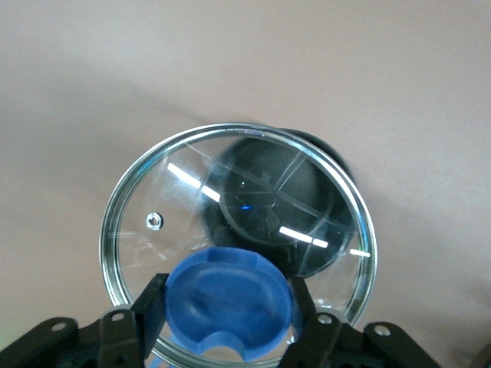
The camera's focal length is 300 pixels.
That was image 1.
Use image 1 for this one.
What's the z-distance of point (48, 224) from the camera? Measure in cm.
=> 42.8
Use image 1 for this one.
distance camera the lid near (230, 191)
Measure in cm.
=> 24.8
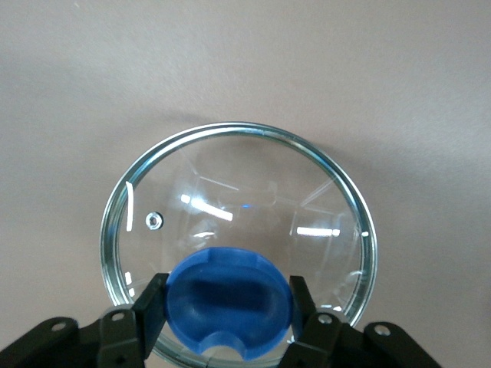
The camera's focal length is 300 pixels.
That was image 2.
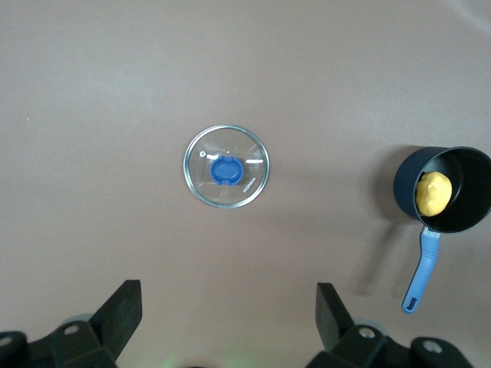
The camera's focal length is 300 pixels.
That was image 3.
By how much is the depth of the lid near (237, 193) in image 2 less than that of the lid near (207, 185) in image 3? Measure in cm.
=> 36.5
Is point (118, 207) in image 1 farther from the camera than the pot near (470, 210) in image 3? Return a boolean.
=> False
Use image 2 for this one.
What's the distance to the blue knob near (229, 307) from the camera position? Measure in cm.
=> 14.3
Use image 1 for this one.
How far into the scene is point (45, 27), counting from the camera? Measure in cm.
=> 37.5
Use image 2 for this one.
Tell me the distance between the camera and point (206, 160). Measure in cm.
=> 24.6
